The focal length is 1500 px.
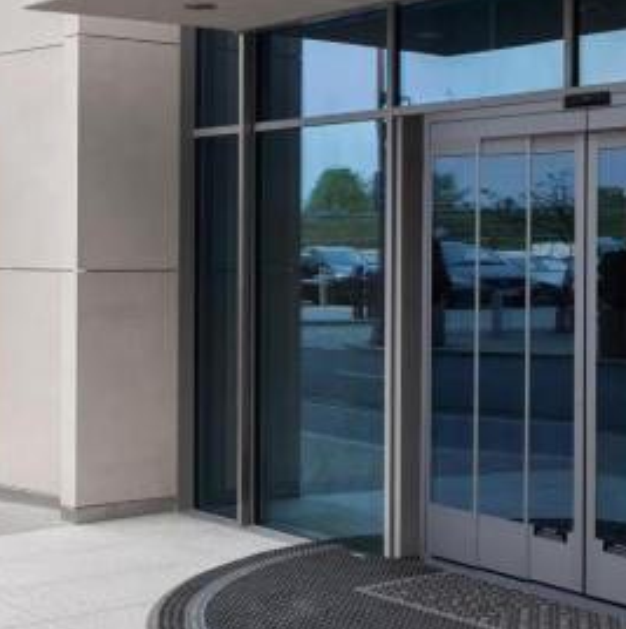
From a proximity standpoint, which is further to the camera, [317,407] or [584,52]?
[317,407]

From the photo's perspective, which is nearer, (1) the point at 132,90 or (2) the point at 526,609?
(2) the point at 526,609

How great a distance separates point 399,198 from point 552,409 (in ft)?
5.54

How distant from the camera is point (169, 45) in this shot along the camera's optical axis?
1072 cm

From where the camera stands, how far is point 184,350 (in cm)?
1081

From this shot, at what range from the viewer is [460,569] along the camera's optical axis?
348 inches

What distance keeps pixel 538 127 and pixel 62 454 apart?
4412mm

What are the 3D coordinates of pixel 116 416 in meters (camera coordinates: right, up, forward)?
(-1.36, -0.70, 10.57)

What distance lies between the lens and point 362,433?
948 cm

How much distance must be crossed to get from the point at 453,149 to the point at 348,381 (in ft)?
5.63

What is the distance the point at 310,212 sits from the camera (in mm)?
9805

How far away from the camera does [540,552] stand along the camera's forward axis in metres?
8.27

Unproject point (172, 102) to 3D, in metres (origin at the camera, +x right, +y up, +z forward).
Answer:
(-1.00, 1.51, 10.72)

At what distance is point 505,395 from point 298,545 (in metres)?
1.94

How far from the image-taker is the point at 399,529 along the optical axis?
9.19 m

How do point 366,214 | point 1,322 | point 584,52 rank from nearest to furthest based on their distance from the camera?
point 584,52, point 366,214, point 1,322

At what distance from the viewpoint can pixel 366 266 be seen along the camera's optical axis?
9371 millimetres

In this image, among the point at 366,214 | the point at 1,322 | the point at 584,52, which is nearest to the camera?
the point at 584,52

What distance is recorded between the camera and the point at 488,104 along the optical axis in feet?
27.6

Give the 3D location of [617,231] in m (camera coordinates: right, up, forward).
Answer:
(1.58, 0.43, 7.71)

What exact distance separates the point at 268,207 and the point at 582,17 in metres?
3.04

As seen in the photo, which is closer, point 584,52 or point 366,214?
point 584,52

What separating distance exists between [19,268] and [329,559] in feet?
11.5
